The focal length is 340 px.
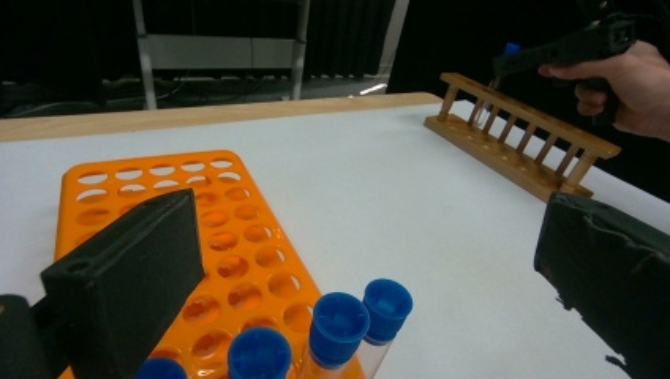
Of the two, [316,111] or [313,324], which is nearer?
[313,324]

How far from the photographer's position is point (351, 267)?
0.279 metres

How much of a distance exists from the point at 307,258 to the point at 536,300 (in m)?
0.195

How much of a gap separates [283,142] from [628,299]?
1.286ft

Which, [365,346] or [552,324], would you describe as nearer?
[365,346]

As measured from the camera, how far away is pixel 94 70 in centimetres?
138.3

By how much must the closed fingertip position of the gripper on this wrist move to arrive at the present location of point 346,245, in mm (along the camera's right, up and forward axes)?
(1, -41, 186)

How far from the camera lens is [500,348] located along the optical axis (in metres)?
0.242

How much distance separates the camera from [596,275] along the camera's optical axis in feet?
0.224

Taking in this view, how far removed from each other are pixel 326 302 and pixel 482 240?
278 millimetres

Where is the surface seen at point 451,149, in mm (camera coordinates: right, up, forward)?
(169, 60, 500)

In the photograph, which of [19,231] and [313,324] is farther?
[19,231]

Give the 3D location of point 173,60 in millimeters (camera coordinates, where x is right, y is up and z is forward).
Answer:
(-755, 603, 1589)

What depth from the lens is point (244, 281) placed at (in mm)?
191

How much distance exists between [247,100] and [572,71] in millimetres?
1867

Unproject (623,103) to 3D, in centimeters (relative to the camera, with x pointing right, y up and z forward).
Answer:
(32.7, 9.9, 38.6)

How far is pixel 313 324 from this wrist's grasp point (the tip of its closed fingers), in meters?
0.038

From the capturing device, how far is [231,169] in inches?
11.05

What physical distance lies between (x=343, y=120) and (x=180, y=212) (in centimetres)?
45.2

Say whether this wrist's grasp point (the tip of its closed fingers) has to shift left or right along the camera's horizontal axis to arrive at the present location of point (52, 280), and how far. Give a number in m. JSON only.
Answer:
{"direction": "left", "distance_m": 0.053}

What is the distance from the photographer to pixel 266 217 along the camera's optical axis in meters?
0.238

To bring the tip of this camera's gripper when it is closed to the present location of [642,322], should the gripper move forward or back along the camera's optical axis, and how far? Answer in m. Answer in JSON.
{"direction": "back", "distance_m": 0.053}

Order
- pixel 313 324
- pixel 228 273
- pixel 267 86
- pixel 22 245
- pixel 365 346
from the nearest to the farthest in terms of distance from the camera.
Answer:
pixel 313 324 < pixel 365 346 < pixel 228 273 < pixel 22 245 < pixel 267 86

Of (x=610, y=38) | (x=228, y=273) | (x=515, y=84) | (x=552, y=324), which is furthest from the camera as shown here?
(x=515, y=84)

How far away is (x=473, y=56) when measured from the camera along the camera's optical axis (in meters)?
1.213

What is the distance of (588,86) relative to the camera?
15.72 inches

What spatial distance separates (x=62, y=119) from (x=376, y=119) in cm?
42.0
